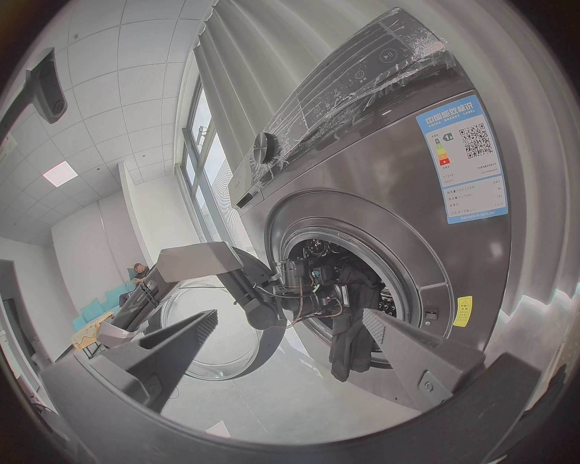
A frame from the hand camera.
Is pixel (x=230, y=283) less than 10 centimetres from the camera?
no
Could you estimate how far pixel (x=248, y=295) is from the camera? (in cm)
Its depth is about 26 centimetres.
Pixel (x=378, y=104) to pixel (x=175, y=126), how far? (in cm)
Roughly 340 centimetres in a straight line.
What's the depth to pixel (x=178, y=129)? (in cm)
Pixel (x=178, y=129) sits about 216 centimetres away.
